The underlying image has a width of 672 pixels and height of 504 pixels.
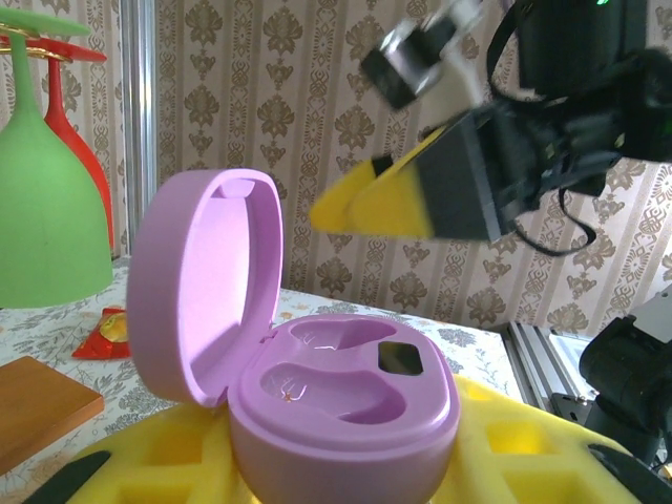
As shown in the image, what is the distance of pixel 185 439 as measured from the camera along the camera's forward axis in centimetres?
6.7

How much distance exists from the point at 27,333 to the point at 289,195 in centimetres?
43.6

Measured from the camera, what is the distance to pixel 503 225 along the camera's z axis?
0.197 meters

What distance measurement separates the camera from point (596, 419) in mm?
409

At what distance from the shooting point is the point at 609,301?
0.685m

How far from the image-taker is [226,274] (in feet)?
0.298

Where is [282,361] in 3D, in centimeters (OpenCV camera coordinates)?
(-1.1, 2.1, 7.7)

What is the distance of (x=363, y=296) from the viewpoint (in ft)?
2.545

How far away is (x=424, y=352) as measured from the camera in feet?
0.275

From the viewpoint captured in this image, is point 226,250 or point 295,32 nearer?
point 226,250

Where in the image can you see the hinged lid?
(205,284)

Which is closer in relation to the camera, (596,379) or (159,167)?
(596,379)

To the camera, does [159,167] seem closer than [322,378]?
No

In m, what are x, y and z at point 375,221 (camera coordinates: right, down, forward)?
(0.017, -0.015, 0.191)

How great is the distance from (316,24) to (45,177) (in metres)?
0.540

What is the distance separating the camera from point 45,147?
0.824 ft

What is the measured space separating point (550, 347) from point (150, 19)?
0.872 meters

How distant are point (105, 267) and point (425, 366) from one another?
28.1cm
